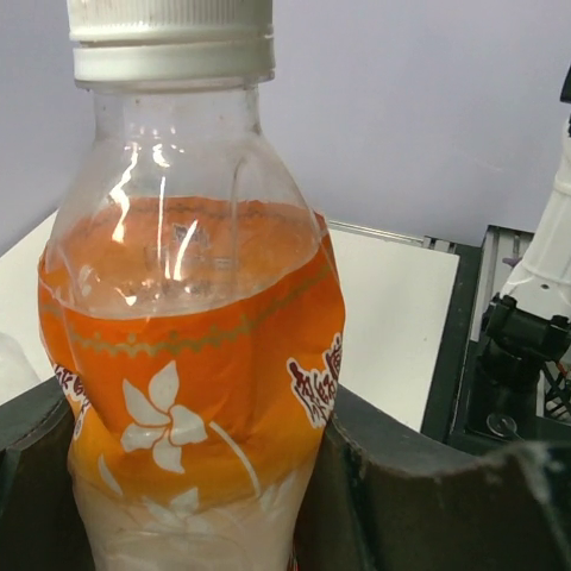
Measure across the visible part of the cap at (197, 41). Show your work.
True span ~ 2.6 cm
Endpoints: (74, 41), (271, 41)
Span in pixels = 271 - 74 = 197 px
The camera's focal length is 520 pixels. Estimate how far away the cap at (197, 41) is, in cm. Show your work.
Distance = focal length * true span / span in pixels = 520 * 2.6 / 197 = 6.9 cm
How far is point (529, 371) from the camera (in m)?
0.564
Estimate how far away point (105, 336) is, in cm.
6.7
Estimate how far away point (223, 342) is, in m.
0.066
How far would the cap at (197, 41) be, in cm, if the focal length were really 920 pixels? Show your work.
Distance = focal length * true span / span in pixels = 920 * 2.6 / 197 = 12.1 cm
